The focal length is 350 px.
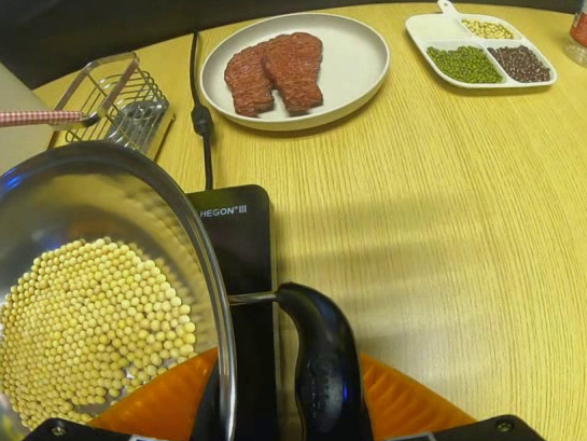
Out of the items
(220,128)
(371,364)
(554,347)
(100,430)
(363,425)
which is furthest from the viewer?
(220,128)

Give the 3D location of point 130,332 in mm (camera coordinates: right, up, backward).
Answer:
(-93, -75, -175)

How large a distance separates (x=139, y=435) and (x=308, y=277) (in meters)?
0.190

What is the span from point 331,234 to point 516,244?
15.0 cm

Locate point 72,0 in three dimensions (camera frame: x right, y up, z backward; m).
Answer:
(-0.322, 0.369, -0.332)

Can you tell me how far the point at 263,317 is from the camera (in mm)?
180

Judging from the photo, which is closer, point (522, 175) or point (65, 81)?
point (522, 175)

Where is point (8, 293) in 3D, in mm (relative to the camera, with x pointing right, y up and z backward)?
(-218, -67, -193)

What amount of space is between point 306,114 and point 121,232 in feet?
0.689

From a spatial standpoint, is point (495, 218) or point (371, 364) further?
point (495, 218)

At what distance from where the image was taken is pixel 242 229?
0.716ft

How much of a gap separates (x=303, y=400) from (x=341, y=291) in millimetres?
143

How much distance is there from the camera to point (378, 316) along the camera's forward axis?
0.755 ft

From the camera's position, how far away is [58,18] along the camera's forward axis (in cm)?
35.5

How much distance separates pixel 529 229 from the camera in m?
0.233

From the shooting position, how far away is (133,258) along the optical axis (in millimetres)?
197

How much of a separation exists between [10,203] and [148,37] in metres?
0.414

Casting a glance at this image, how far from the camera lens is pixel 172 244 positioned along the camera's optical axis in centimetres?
17.8

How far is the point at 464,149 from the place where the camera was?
27.9cm

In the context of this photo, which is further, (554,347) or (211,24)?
(211,24)

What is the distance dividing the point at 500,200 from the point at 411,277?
0.355 feet

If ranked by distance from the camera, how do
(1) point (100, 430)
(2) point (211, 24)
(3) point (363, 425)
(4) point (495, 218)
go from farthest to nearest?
(2) point (211, 24), (4) point (495, 218), (3) point (363, 425), (1) point (100, 430)

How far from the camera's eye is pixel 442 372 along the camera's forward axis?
20.1 centimetres
